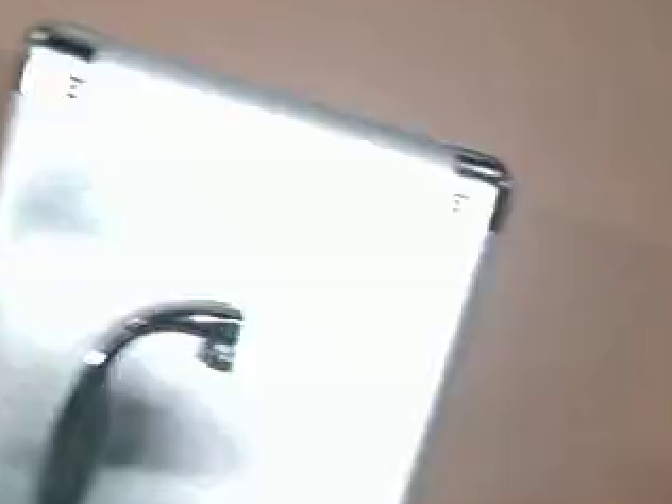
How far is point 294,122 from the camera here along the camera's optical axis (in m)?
0.299

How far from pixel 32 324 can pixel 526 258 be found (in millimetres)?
256

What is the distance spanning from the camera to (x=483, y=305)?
0.435 metres

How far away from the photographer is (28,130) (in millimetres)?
283

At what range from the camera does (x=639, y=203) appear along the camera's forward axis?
0.446 m

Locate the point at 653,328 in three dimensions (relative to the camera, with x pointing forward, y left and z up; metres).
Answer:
(0.450, -0.171, -0.042)

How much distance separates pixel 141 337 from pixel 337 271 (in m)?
0.075

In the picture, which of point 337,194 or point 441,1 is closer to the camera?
point 337,194

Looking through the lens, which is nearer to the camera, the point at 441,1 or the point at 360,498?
the point at 360,498

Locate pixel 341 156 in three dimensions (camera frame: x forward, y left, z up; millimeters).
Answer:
(302, -1, 34)

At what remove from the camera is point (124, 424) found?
0.962 ft

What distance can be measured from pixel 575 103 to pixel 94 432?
0.959 ft

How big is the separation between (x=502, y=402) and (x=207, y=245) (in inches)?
8.34

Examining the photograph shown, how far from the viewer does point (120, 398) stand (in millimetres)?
293

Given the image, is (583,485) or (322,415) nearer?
(322,415)

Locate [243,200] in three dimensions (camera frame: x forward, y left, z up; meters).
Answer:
(0.299, 0.034, 0.018)

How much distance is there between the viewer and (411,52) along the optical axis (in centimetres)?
42.2

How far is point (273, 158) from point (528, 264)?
0.189 metres

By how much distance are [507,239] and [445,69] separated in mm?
92

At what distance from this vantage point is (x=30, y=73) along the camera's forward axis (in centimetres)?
28.0

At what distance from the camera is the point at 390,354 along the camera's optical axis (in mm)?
304
